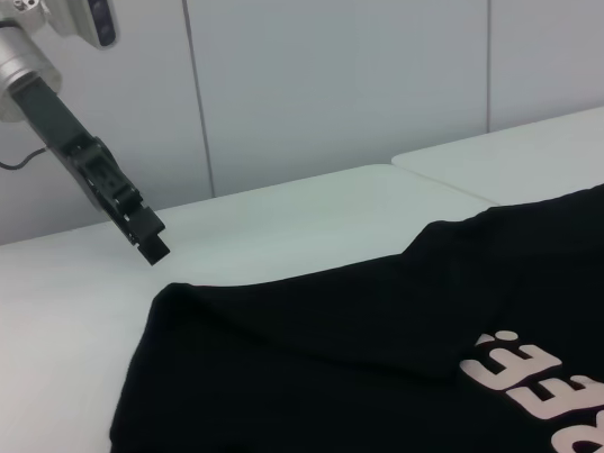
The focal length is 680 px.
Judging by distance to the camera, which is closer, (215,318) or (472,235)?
(215,318)

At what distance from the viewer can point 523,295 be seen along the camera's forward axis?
1.623 feet

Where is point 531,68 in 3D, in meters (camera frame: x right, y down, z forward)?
(0.318, -0.221, 0.955)

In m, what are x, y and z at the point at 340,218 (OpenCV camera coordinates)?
(0.039, -0.008, 0.693)

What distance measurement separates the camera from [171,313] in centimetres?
50.1

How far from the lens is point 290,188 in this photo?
0.806 metres

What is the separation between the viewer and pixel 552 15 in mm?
938

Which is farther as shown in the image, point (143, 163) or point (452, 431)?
point (143, 163)

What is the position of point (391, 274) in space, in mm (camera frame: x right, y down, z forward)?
(71, 38, 539)

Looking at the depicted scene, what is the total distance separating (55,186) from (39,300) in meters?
0.237

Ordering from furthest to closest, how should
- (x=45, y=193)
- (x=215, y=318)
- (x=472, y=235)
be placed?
(x=45, y=193), (x=472, y=235), (x=215, y=318)

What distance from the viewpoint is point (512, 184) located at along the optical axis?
734 mm

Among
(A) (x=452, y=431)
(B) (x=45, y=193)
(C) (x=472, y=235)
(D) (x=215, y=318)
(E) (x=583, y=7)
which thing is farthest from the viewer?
(E) (x=583, y=7)

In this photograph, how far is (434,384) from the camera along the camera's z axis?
40.1cm

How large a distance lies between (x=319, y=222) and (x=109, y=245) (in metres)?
0.214

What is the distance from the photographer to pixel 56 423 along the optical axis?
16.33 inches

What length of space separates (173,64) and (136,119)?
77mm

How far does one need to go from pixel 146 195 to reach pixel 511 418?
564 mm

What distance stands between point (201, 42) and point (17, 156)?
245 mm

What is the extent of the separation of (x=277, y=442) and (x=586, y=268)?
29.2cm

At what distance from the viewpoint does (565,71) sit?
977mm

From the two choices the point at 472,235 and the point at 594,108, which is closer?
the point at 472,235

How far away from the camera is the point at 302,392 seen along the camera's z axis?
1.329ft
